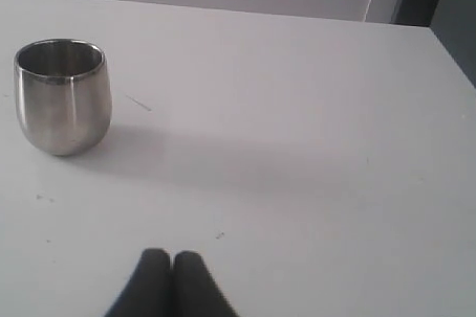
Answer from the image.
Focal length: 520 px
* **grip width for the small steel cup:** 0.071 metres
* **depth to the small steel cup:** 0.369 metres
